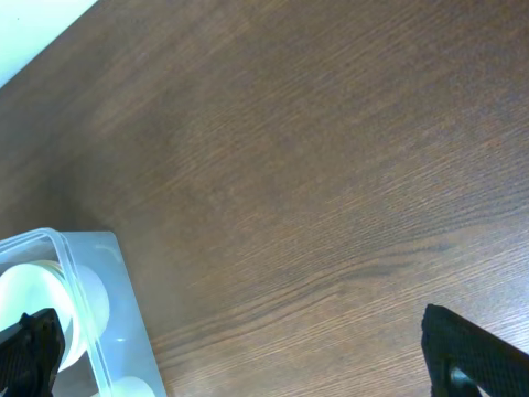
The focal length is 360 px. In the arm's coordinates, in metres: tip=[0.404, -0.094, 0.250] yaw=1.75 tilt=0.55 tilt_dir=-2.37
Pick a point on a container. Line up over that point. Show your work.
Container: at (116, 368)
Going straight down, the gripper lands at: (323, 240)
Error right in the picture ≈ -0.182 m
Error up in the picture ≈ -0.120 m
Picture right, in the arm's axes = (cos(yaw), sin(yaw)) = (cos(1.75), sin(1.75)) = (-0.178, 0.984)
Picture up, in the arm's axes = (-sin(yaw), cos(yaw)) = (-0.984, -0.178)
Move = error right × picture right + error up × picture up = -0.182 × (-0.178, 0.984) + (-0.120) × (-0.984, -0.178) = (0.150, -0.158) m
Goal = tip + move = (0.404, -0.094) + (0.150, -0.158) = (0.554, -0.252) m
Distance to move = √(0.150² + (-0.158)²) = 0.218 m
Lined up before moving (within 0.02 m)? 0.218 ≥ 0.02, so no
